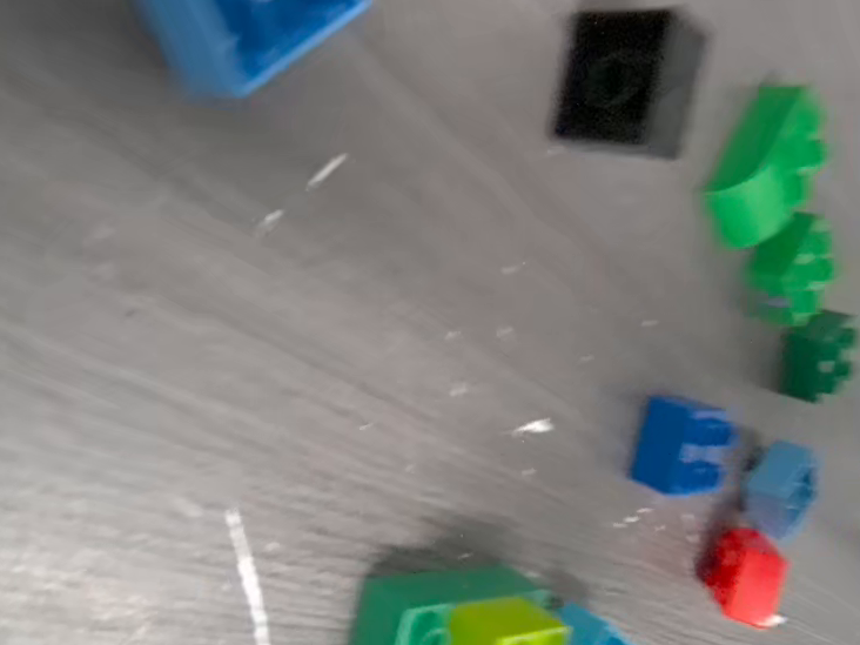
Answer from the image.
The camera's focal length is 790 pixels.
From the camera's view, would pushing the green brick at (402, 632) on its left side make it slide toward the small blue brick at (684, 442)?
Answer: yes
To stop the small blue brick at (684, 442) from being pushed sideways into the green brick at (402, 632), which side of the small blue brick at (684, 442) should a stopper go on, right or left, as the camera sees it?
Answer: left
